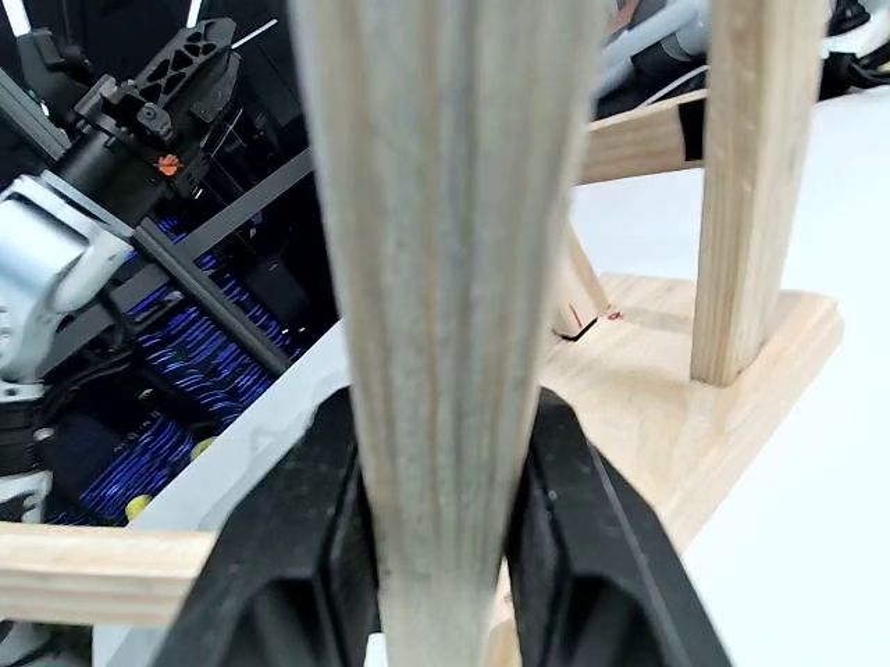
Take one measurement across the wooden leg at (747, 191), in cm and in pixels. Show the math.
Actual size ≈ 3.2 cm
Edge pixels: (705, 189), (798, 195)
Size in pixels = √((798 − 705)² + (195 − 189)²) = 93 px
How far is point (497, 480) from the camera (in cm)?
6.1
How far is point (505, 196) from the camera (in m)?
0.04
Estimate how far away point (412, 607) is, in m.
0.07
